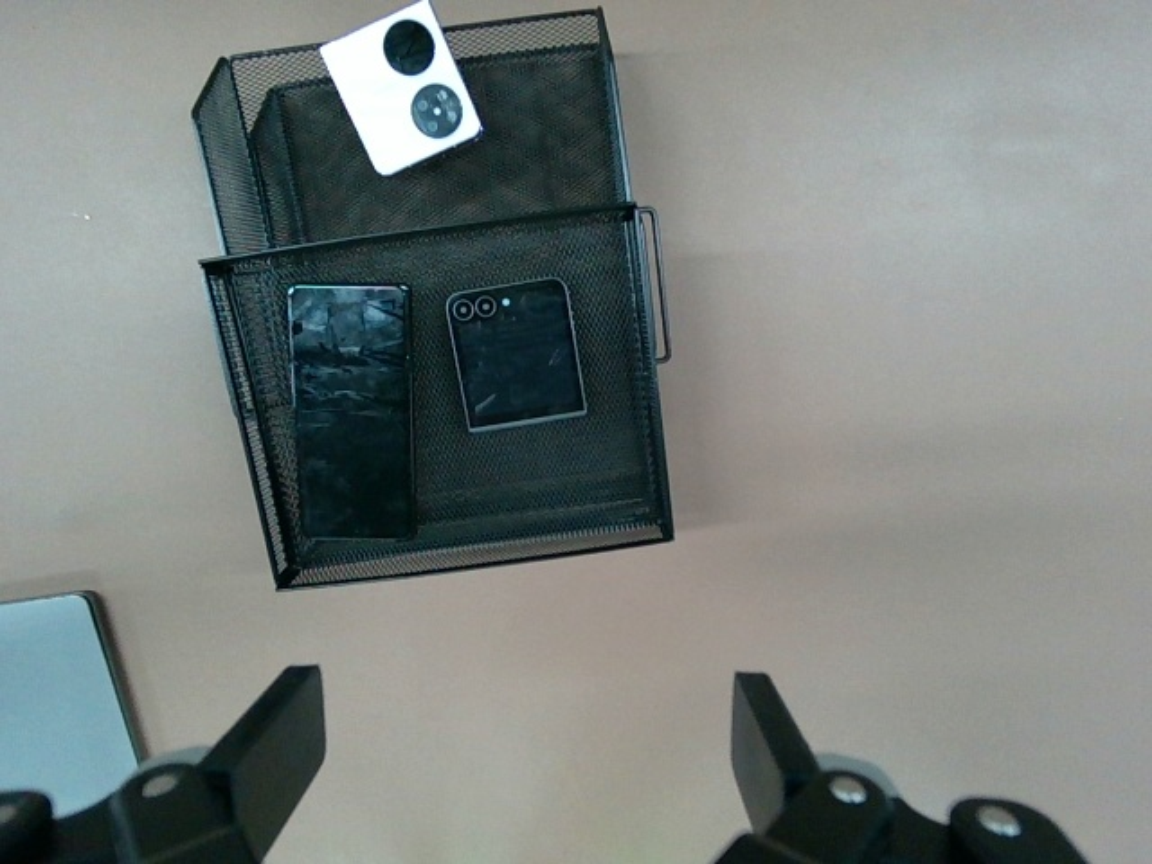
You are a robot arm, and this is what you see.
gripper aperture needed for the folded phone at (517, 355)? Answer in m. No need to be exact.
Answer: approx. 0.07m
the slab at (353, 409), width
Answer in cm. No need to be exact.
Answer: approx. 7cm
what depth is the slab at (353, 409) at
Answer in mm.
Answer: approx. 419mm
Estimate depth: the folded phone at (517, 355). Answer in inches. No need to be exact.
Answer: approx. 17in
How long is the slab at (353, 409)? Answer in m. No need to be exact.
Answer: approx. 0.16m
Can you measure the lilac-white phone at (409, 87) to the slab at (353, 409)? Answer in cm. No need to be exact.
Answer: approx. 20cm
